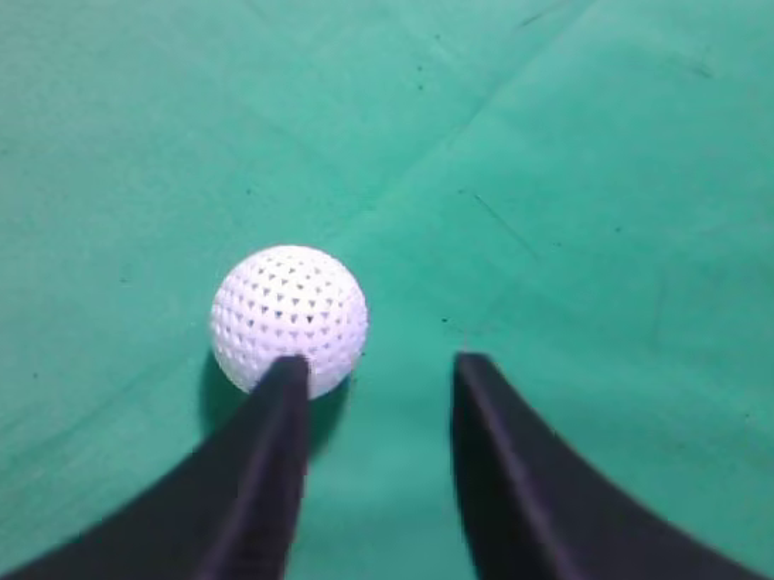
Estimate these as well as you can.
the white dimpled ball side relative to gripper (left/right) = left
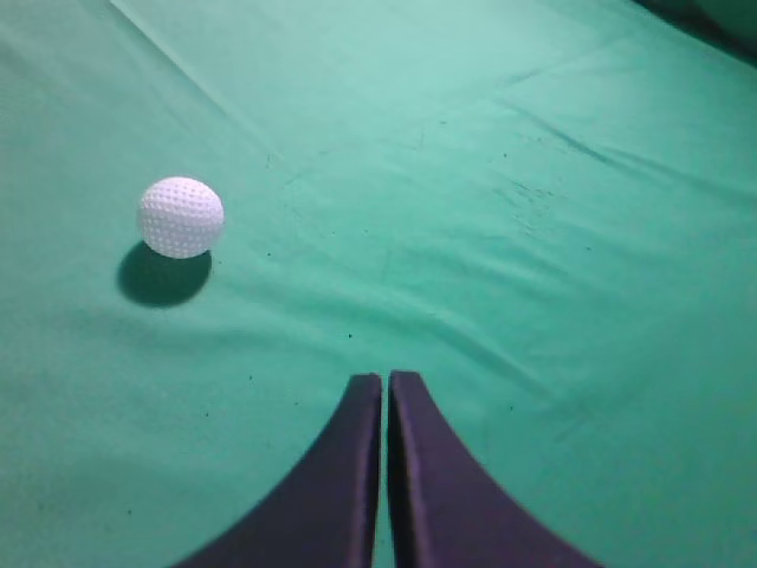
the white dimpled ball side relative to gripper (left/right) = left
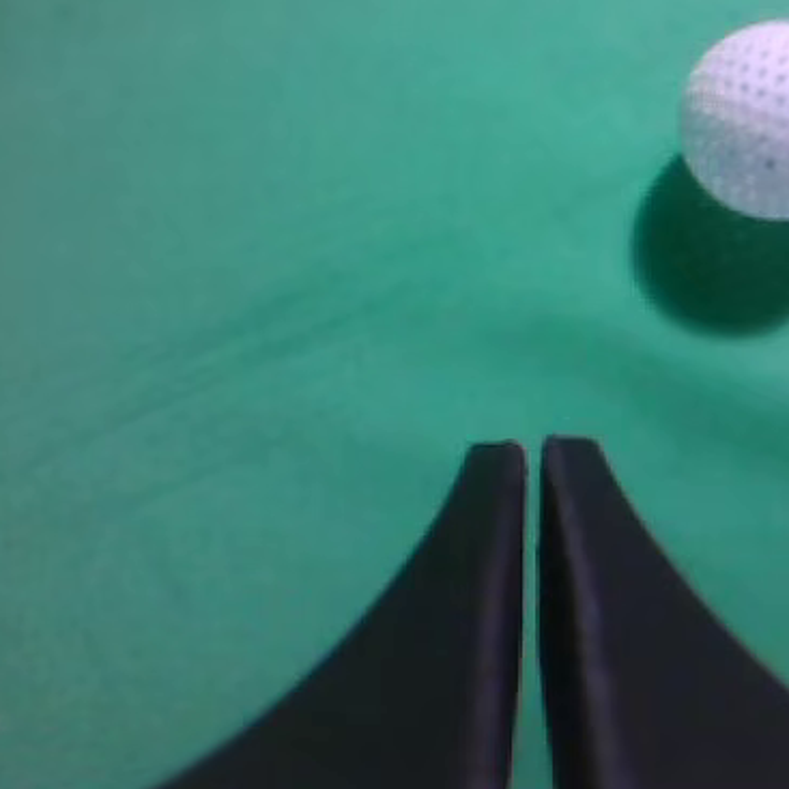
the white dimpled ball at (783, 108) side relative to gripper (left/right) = right
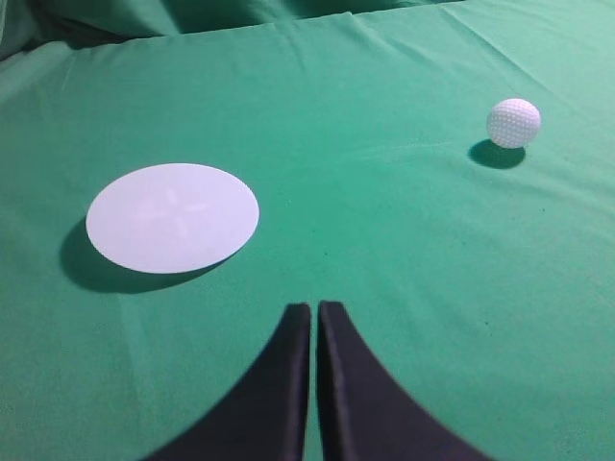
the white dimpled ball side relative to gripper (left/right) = right
